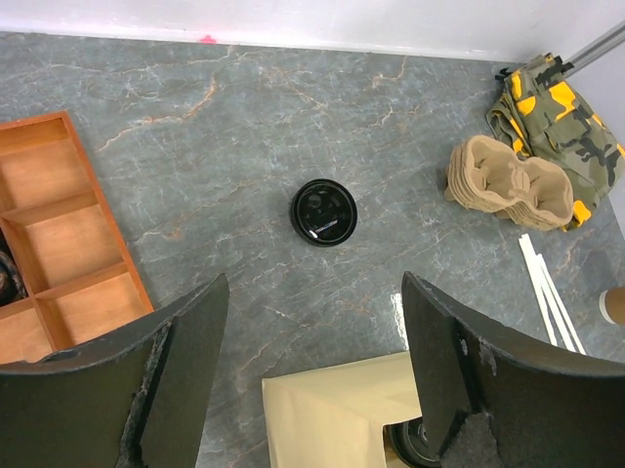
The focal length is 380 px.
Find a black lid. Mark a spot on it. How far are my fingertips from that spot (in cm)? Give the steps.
Where the fingertips would meet: at (313, 283), depth: about 14.9 cm
Black lid: at (324, 214), depth: about 51.5 cm
Forward = object depth - fingertip depth = 51.5 - 14.9 = 36.6 cm
Right of the fingertips: about 1.0 cm
Down from the fingertips: about -4.6 cm
Straight-line distance = sqrt(forward^2 + right^2 + down^2) = sqrt(36.6^2 + 1.0^2 + (-4.6)^2) = 36.9 cm
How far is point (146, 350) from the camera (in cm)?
8.0
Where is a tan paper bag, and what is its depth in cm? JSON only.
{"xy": [326, 414], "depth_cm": 27.1}
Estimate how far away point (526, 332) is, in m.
0.615
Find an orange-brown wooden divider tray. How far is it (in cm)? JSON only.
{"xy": [85, 290], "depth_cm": 40.3}
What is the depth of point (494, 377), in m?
0.072
